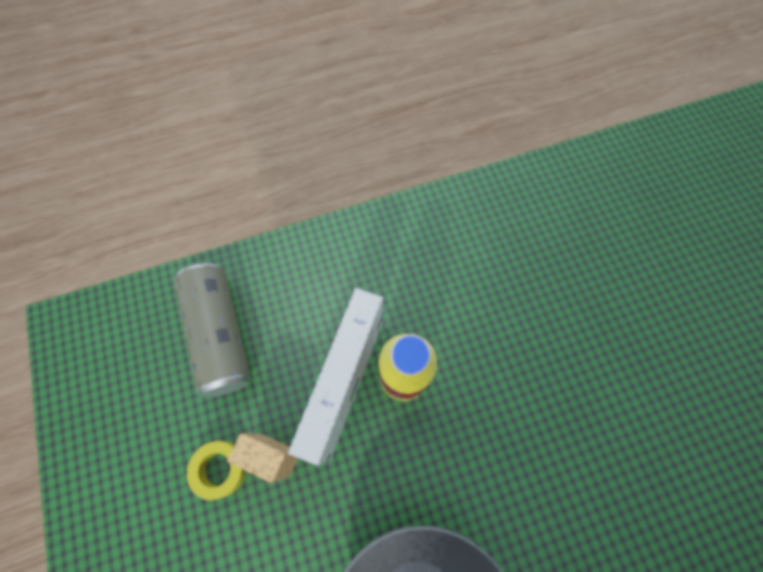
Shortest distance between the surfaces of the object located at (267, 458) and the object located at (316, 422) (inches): 0.2
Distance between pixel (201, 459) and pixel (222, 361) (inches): 3.9
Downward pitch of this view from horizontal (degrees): 70
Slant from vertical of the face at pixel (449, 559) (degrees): 46
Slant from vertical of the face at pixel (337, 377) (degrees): 90
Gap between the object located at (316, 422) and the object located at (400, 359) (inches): 0.6
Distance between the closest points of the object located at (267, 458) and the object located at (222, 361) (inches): 2.1
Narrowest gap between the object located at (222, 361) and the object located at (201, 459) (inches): 1.8
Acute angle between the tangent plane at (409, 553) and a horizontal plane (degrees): 42
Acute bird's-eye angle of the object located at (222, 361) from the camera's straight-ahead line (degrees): 19
